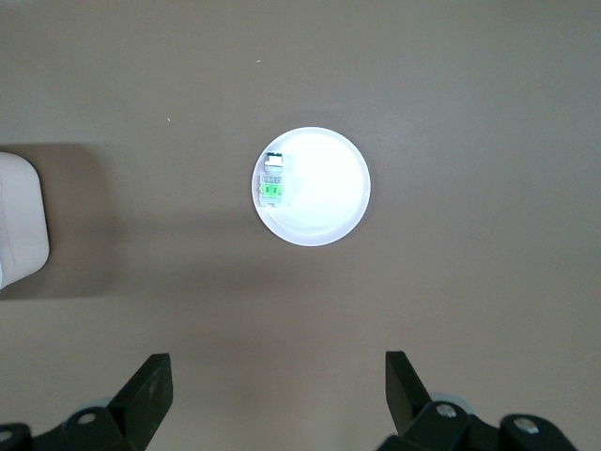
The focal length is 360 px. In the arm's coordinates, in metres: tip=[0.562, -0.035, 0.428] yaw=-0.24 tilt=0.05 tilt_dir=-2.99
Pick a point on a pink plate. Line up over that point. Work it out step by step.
Pink plate: at (324, 201)
Spot straight below the gripper: (304, 228)
Offset right in the picture ≈ 0.032 m
Offset up in the picture ≈ 0.043 m
Picture right, in the arm's axes = (cos(yaw), sin(yaw)) = (cos(-0.24), sin(-0.24)) = (0.971, -0.238)
Picture up, in the arm's axes = (-sin(yaw), cos(yaw)) = (0.238, 0.971)
Move = offset right × picture right + offset up × picture up = 0.032 × (0.971, -0.238) + 0.043 × (0.238, 0.971) = (0.041, 0.034) m
New position = tip + move = (0.562, -0.035) + (0.041, 0.034) = (0.603, -0.001) m
Length of the move = √(0.041² + 0.034²) = 0.053 m
Lined up already (within 0.02 m)? 0.053 ≥ 0.02, so no
